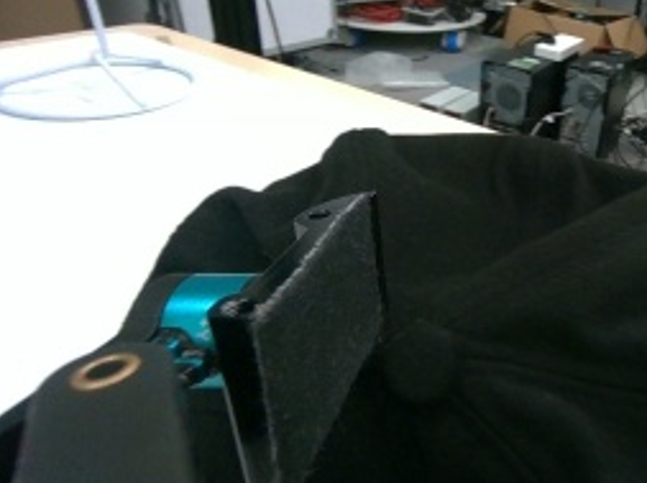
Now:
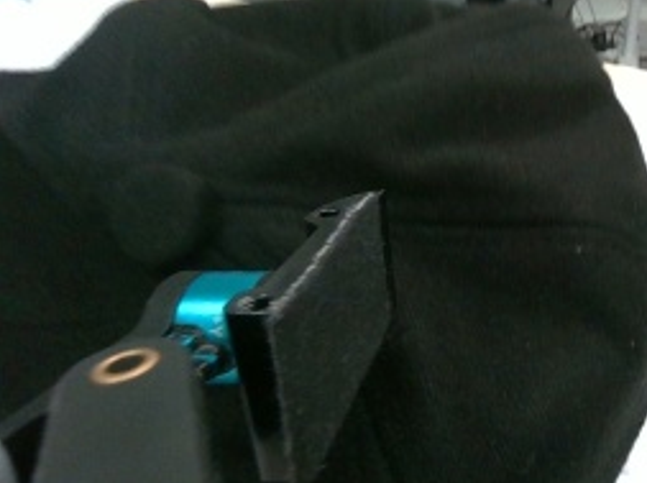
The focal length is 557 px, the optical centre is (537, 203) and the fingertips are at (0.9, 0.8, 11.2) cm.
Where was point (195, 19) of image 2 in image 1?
[385, 153]
